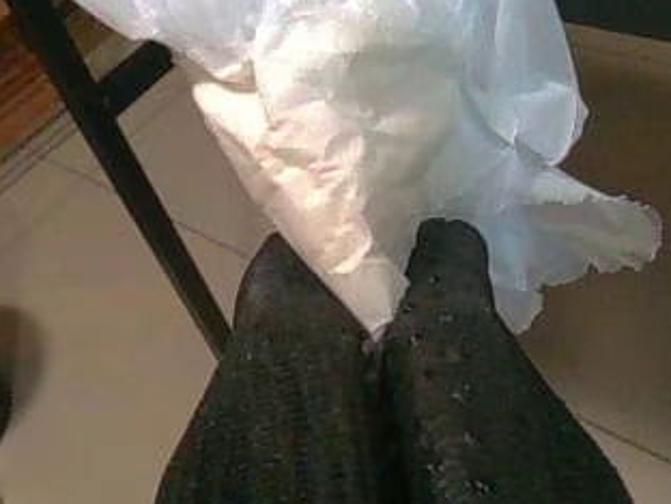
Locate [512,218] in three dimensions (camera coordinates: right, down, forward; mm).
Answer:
(20, -4, 103)

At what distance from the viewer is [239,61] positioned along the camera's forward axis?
0.080 m

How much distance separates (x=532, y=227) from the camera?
10.9 cm

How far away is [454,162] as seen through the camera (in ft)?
0.291

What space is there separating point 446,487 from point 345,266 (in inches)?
0.99

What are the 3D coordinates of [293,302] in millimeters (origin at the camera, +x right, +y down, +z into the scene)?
(-4, 5, 79)

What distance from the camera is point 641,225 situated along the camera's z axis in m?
0.125

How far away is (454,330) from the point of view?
0.073 m

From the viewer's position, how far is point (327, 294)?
0.082m

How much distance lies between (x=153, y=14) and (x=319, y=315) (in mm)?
33

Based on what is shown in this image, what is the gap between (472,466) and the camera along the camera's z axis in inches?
2.41

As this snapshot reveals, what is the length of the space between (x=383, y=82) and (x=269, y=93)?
0.034 ft

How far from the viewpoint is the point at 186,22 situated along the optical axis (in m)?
0.080

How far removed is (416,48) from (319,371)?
3.2cm

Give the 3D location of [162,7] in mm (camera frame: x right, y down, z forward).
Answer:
(-17, -23, 81)

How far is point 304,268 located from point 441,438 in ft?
0.086

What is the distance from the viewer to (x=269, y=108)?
0.079 meters
